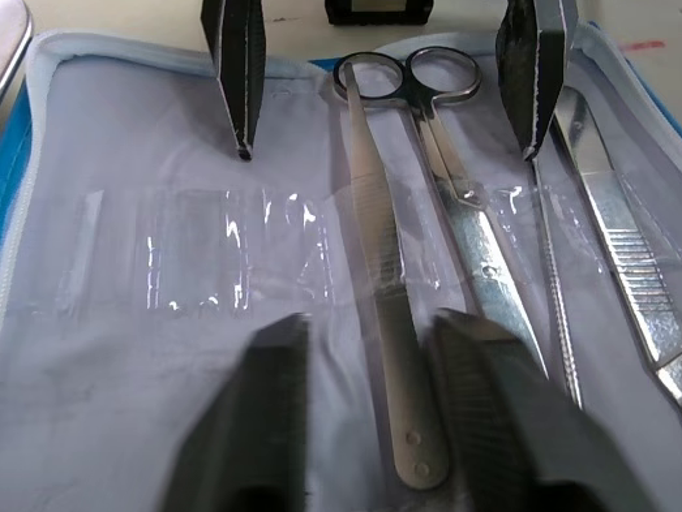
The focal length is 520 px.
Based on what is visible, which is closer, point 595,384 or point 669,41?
point 595,384

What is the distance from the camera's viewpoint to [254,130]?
13.7cm

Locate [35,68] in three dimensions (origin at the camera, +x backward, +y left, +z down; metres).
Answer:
(-0.138, 0.084, -0.052)

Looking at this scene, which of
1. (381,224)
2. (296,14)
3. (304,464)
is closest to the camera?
(304,464)

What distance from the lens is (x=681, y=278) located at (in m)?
0.111

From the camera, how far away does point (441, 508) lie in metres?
0.082

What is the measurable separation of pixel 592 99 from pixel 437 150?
5.1 centimetres

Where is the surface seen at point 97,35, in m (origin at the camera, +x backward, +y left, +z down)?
(-0.150, 0.072, -0.065)

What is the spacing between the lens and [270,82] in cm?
15.7

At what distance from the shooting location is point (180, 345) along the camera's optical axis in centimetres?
9.9

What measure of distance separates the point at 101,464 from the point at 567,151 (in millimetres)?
130

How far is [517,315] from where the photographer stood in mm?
106

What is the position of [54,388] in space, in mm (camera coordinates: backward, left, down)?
(-90, 52, 24)

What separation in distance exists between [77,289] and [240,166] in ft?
0.166

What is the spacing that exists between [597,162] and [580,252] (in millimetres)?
32

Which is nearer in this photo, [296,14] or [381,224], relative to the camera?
[381,224]

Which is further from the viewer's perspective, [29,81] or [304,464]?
[29,81]

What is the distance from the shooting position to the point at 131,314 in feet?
0.333

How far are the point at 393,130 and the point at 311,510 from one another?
10.0cm

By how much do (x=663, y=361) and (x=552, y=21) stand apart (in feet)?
0.290

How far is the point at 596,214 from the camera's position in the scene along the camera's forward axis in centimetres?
12.2

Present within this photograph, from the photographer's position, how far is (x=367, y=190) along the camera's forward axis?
0.128 meters

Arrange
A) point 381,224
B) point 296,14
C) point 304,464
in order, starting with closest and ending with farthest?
1. point 304,464
2. point 381,224
3. point 296,14
